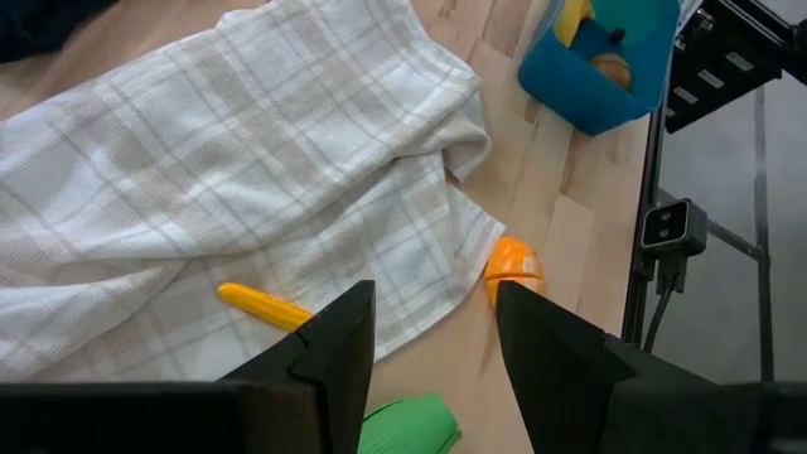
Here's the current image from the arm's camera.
Question: Is the robot hand farther right than the navy cloth near (38, 20)? (Y/N)
Answer: Y

Question: left or right: which way must the checked cloth near (242, 162) be moved to line up with the gripper?
Answer: right

Question: Does pushing the gripper 0.09m ahead make its fingertips undershoot the navy cloth near (38, 20)? (Y/N)
Answer: Y

Question: which way does the navy cloth near (38, 20) move in the image to get to the checked cloth near (242, 162), up or down?
Answer: down

